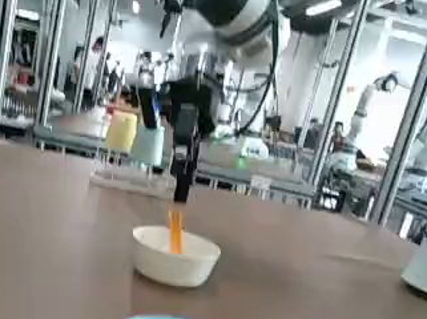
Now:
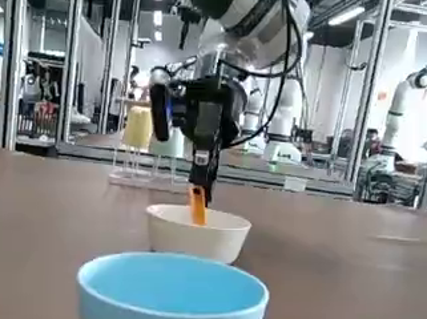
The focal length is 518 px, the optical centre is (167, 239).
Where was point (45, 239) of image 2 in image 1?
[43, 254]
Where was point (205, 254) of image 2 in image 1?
[180, 277]
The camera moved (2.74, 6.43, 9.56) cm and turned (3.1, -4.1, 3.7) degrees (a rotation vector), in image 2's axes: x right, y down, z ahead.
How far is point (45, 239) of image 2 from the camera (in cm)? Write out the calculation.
Same point in image 1: (43, 254)
Lens distortion: small
With the camera's turn undone = (43, 254) rotated by (-3.1, 4.1, -3.7) degrees = (83, 288)
Shift in y = 288 − 239 = 49 px
Pixels from centre = 288 − 239 = 49 px
Depth = (focal length × move down − pixels from centre × move ahead) ÷ shift = (518 × 6.43 − 49 × 9.56) ÷ 49 = (3330.74 − 468.44) ÷ 49 = 2862.3 ÷ 49 = 58.4 cm
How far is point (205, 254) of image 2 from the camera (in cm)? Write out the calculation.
Same point in image 1: (180, 277)
Lens distortion: small
With the camera's turn undone = (180, 277) rotated by (-3.1, 4.1, -3.7) degrees = (221, 303)
Shift in y = 303 − 254 = 49 px
Pixels from centre = 303 − 239 = 64 px
Depth = (focal length × move down − pixels from centre × move ahead) ÷ shift = (518 × 6.43 − 64 × 9.56) ÷ 49 = (3330.74 − 611.84) ÷ 49 = 2718.9 ÷ 49 = 55.5 cm
